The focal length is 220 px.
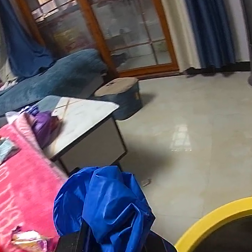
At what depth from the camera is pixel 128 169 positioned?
47.56 inches

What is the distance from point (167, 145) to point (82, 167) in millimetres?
586

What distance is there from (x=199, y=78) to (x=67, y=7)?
5.507 feet

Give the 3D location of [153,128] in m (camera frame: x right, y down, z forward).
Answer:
(0.184, 0.015, 1.487)

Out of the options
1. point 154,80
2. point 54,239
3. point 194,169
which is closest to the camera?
point 54,239

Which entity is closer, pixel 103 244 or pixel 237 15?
pixel 103 244

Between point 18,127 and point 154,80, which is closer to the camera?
point 18,127

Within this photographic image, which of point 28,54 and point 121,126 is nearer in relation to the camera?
point 121,126

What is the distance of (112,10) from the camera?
2.218 m

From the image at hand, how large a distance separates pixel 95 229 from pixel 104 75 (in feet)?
8.044

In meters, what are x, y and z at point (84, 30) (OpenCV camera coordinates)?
(-0.459, -1.136, 2.422)

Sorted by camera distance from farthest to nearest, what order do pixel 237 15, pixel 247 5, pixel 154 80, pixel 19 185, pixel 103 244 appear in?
pixel 154 80, pixel 237 15, pixel 247 5, pixel 19 185, pixel 103 244

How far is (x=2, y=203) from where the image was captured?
35.9 centimetres

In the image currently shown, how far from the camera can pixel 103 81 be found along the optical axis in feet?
8.007

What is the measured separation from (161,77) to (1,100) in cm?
162.7

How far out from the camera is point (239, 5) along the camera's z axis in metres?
1.529

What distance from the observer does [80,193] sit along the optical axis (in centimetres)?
11.6

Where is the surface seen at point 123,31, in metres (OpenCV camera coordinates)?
(-0.014, -1.064, 2.335)

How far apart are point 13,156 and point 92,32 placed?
2.162 m

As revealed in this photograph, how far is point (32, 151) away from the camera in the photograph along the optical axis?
1.672ft

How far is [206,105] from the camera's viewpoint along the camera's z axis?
1548 mm

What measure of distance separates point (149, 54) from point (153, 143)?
4.542ft

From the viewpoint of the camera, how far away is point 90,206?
3.65 inches
